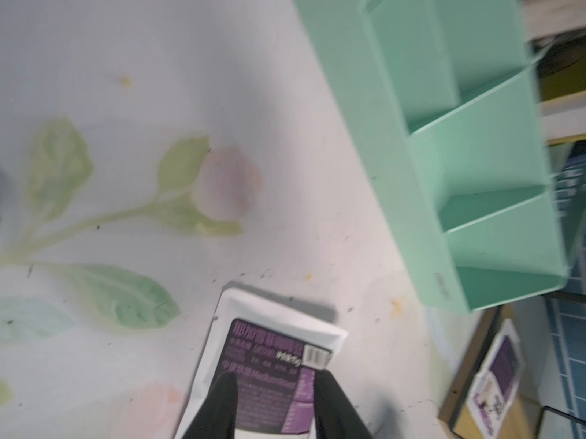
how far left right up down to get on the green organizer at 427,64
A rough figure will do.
right 4 inches, up 4 inches
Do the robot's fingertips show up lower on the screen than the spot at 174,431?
no
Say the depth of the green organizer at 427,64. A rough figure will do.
6 inches
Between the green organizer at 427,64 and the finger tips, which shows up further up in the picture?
the green organizer at 427,64
